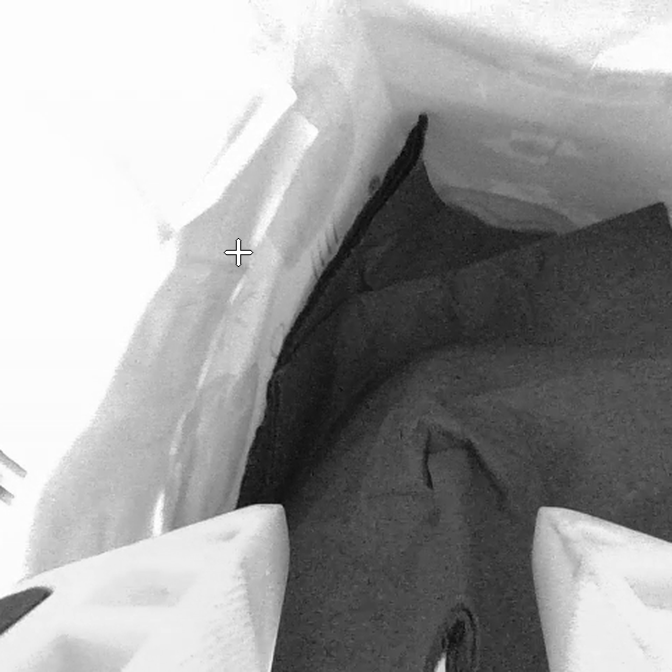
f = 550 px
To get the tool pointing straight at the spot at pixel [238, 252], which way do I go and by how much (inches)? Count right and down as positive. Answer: -1.5, -1.4
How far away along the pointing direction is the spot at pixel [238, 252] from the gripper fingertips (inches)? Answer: 1.7
